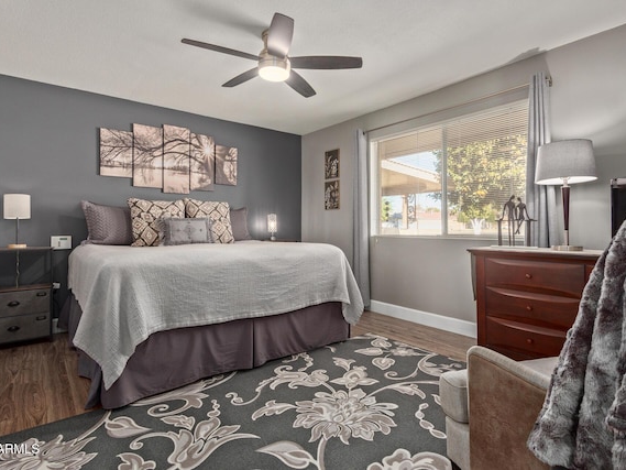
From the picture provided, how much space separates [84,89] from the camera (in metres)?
3.68

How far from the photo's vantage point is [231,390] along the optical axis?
2.24 metres

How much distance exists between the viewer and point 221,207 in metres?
4.10

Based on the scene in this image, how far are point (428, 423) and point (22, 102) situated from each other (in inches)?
173

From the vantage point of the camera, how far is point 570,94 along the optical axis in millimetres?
2774

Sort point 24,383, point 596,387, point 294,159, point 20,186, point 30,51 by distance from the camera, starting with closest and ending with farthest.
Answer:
point 596,387, point 24,383, point 30,51, point 20,186, point 294,159

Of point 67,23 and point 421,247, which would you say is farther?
point 421,247

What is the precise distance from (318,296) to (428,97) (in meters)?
2.49

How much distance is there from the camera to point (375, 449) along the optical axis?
5.37 ft

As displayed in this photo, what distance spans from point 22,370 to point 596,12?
474cm

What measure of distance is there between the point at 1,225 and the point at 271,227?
2.82 m

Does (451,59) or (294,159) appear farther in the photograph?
(294,159)

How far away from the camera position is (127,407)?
2.01 meters

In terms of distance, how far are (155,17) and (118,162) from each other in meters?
1.97

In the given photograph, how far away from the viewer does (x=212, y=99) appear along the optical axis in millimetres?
3965

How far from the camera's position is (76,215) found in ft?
12.1

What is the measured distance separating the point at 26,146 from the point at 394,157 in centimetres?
386

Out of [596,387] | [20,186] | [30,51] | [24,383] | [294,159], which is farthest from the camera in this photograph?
[294,159]

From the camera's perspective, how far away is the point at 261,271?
2604 mm

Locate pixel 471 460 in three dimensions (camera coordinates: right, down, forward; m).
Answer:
(0.46, 0.65, 1.01)

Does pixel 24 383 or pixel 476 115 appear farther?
pixel 476 115

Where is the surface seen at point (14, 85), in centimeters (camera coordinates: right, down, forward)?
(-285, -143, 337)

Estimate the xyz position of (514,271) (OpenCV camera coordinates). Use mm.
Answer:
(1390, 251, 2429)
